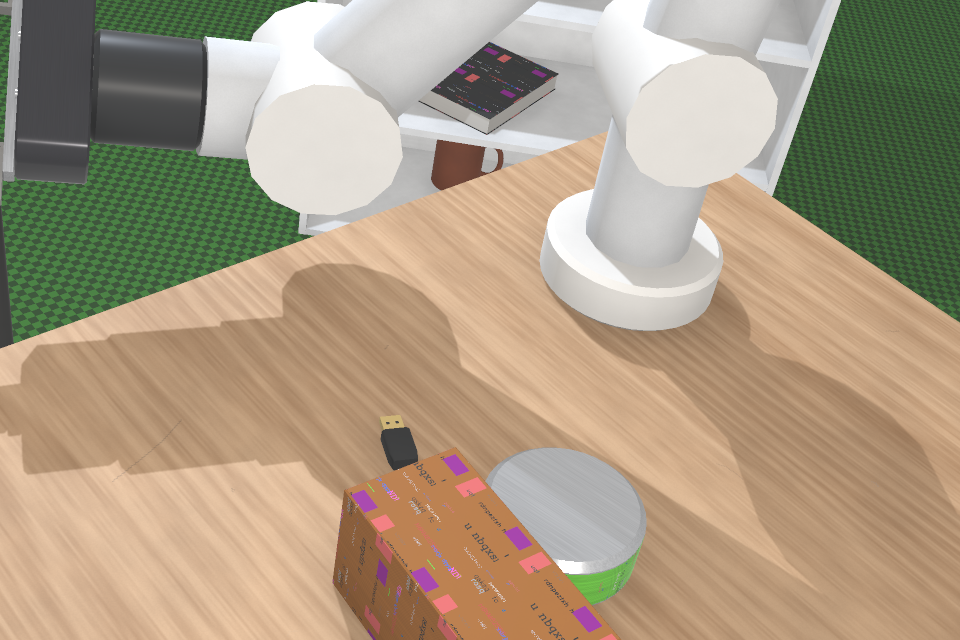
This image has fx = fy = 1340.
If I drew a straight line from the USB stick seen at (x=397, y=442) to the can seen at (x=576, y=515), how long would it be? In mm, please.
113
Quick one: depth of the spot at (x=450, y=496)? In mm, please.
623
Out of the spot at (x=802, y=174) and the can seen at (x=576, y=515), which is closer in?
can seen at (x=576, y=515)
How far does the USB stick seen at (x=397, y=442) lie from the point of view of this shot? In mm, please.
728
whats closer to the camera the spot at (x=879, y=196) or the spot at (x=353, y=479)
spot at (x=353, y=479)
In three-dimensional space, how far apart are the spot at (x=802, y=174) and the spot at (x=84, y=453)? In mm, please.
2207
